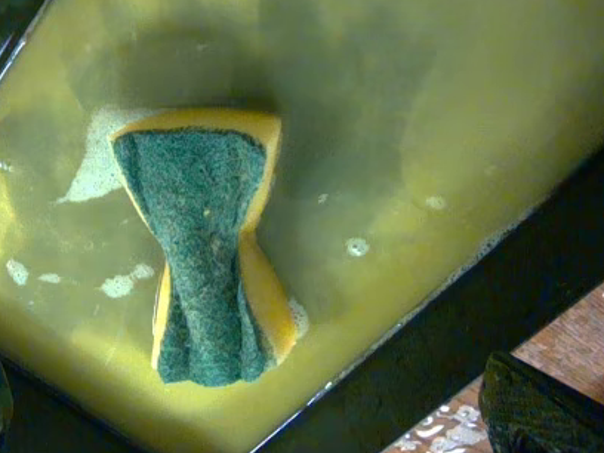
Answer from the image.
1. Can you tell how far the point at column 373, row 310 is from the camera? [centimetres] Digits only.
19.4
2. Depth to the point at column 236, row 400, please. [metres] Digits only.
0.206
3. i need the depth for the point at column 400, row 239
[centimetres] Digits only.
18.3
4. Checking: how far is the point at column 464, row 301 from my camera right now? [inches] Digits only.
7.1
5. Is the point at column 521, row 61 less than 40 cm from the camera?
Yep.
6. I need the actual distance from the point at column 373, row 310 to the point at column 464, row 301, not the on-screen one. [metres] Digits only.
0.033
